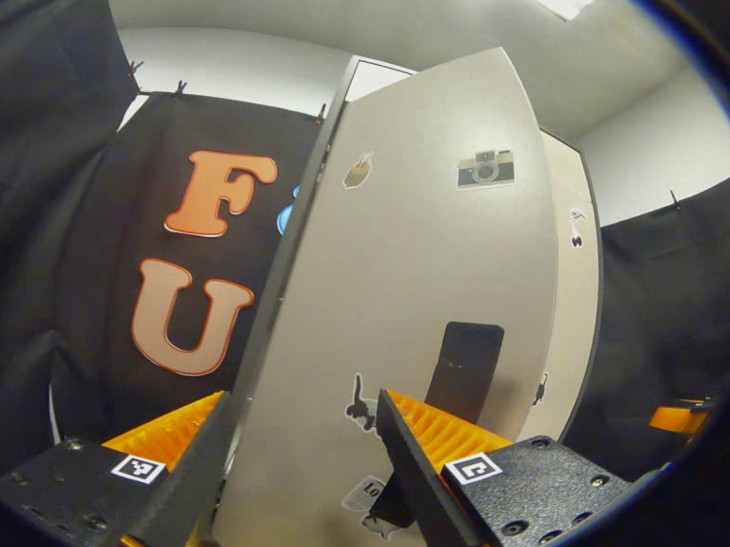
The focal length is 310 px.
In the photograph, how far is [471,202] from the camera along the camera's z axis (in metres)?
0.199

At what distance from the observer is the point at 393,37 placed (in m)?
1.390

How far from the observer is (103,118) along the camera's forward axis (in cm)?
49.1

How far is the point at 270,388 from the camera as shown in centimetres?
26.2

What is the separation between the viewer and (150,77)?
2.377 feet

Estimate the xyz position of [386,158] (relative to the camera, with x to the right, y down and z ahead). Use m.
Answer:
(0.024, -0.126, 0.274)

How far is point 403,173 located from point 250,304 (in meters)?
0.583

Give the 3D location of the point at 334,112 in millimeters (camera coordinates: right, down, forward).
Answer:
(-33, -254, 362)

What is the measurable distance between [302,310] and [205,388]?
585 mm

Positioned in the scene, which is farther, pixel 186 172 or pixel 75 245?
pixel 186 172

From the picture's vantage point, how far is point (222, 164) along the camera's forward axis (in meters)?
0.738

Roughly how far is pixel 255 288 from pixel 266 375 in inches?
19.00

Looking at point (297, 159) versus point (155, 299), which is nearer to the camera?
point (155, 299)

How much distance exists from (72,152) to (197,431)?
825 mm

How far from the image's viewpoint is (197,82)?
86.8 centimetres

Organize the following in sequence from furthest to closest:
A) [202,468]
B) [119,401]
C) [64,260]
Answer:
[119,401]
[64,260]
[202,468]

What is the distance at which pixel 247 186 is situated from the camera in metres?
0.748

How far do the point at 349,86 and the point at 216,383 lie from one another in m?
0.793

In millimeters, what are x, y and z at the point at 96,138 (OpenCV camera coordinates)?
(-717, -425, 493)

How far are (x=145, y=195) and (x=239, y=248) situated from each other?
0.351m

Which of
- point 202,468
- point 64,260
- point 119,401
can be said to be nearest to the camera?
point 202,468

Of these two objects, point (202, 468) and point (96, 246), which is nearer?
point (202, 468)

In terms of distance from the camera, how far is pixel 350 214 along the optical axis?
0.281 meters
